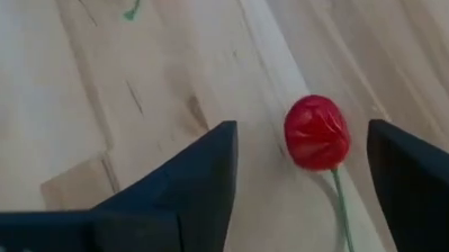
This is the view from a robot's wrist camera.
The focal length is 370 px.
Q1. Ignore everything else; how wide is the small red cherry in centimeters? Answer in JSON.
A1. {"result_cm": 2.3}

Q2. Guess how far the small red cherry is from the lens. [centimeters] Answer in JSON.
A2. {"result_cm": 12.5}

